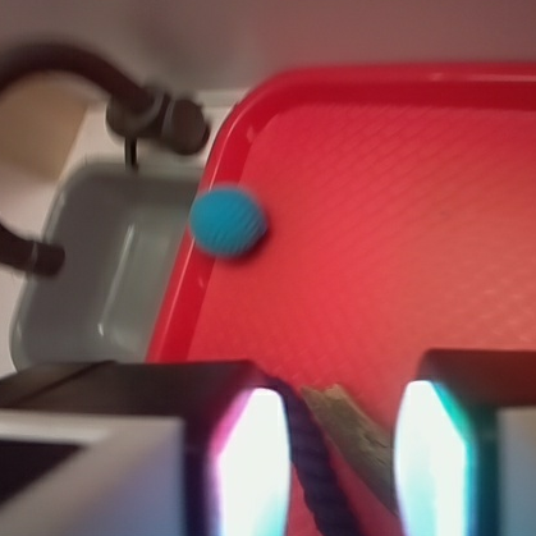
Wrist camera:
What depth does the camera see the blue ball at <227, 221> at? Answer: about 23.1 cm
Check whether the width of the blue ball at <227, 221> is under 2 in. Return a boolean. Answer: true
